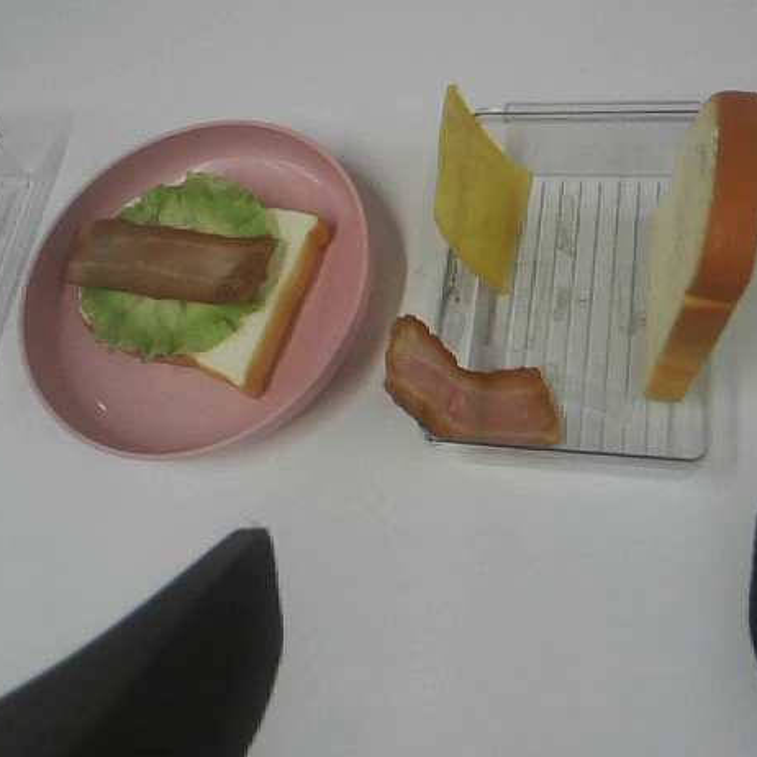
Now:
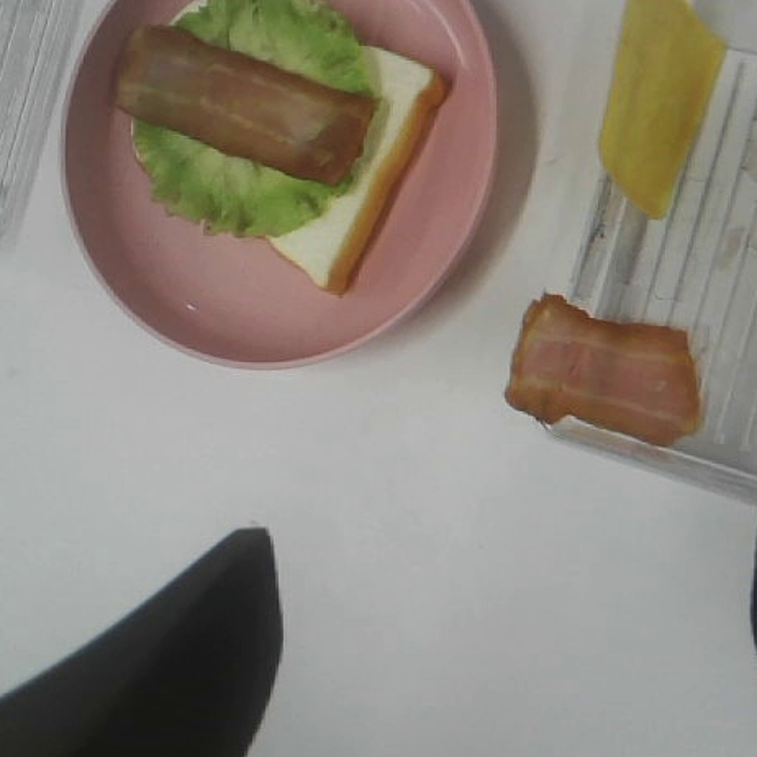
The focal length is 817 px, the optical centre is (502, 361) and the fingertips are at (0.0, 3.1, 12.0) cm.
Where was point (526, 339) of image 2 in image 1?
[395, 347]
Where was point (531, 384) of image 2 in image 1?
[407, 387]
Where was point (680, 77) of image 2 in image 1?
[499, 191]
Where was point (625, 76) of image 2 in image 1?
[450, 180]
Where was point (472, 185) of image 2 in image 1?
[355, 289]
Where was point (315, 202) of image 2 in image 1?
[231, 320]
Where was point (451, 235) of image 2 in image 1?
[342, 325]
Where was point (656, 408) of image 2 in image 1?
[525, 431]
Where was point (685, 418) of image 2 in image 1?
[548, 431]
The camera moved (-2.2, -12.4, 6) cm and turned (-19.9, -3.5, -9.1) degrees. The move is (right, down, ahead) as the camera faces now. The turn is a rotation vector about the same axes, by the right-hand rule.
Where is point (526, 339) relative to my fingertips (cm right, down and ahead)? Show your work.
In image 1: (395, 347)
Lens distortion: small
Corrected for the turn = (395, 347) rotated by (19.9, 3.5, 9.1) degrees = (467, 37)
Parallax in y = 37 − 339 = -302 px
Pixels from centre = 37 − 361 = -324 px
Depth = (focal length × move down − pixels from centre × move ahead) / parallax = (817 × (-12.4) − (-324) × 6) / (-302) = (-10130.8 − (-1944)) / (-302) = -8186.8 / (-302) = 27.1 cm
Right of the camera = (x − centre x) × depth / focal length = (526 − 502) × 27.1 / 817 = 0.8 cm
Down from the camera = (y − centre y) × depth / focal length = (339 − 361) × 27.1 / 817 = -0.7 cm
From the fingertips = (right, down, depth) − fingertips = (0.8, -0.7, 27.1) − (0.0, 3.1, 12.0) = (0.8, -3.8, 15.1) cm
Between the fingers? no
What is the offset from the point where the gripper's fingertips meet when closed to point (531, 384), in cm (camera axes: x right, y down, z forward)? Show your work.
In image 1: (407, 387)
Lens distortion: small
Corrected for the turn = (407, 387) rotated by (19.9, 3.5, 9.1) degrees = (474, 84)
Parallax in y = 84 − 384 = -300 px
Pixels from centre = 84 − 361 = -277 px
Depth = (focal length × move down − pixels from centre × move ahead) / parallax = (817 × (-12.4) − (-277) × 6) / (-300) = (-10130.8 − (-1662)) / (-300) = -8468.8 / (-300) = 28.2 cm
Right of the camera = (x − centre x) × depth / focal length = (531 − 502) × 28.2 / 817 = 1.0 cm
Down from the camera = (y − centre y) × depth / focal length = (384 − 361) × 28.2 / 817 = 0.8 cm
From the fingertips = (right, down, depth) − fingertips = (1.0, 0.8, 28.2) − (0.0, 3.1, 12.0) = (1.0, -2.3, 16.2) cm
Between the fingers? no
